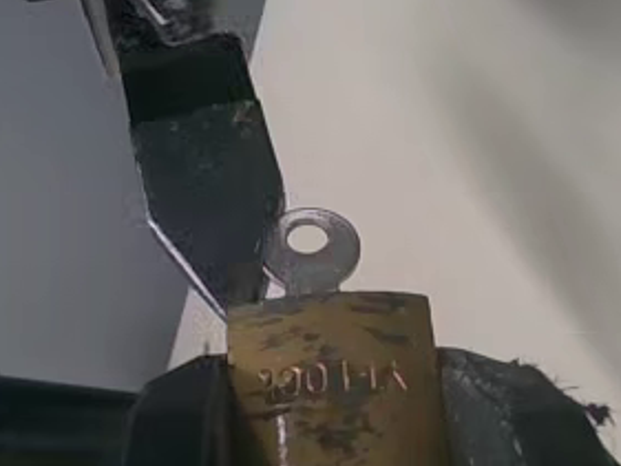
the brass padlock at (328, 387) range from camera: 9.1 centimeters
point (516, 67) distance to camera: 27.4 centimeters
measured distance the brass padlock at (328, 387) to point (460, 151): 21.8 centimeters
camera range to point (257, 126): 15.0 centimeters
